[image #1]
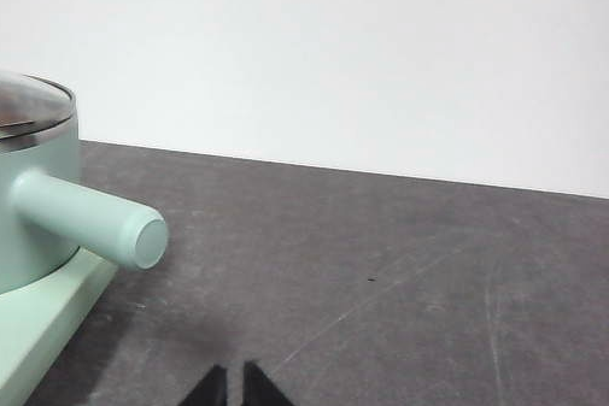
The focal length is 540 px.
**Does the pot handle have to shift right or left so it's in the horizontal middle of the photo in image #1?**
right

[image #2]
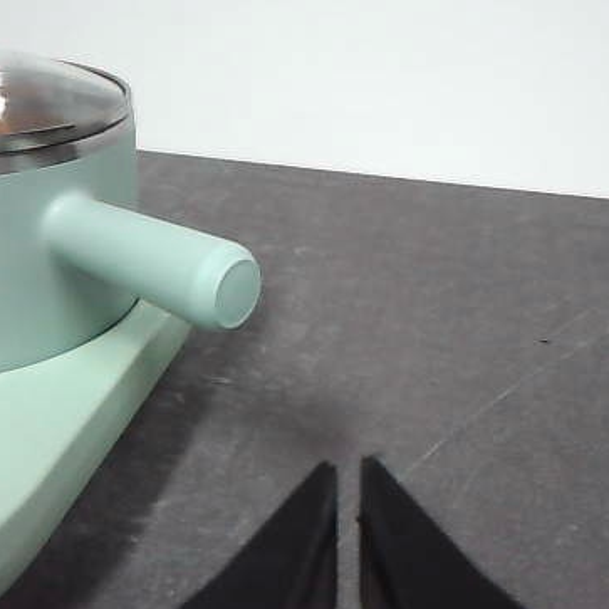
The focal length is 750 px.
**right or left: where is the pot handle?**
left

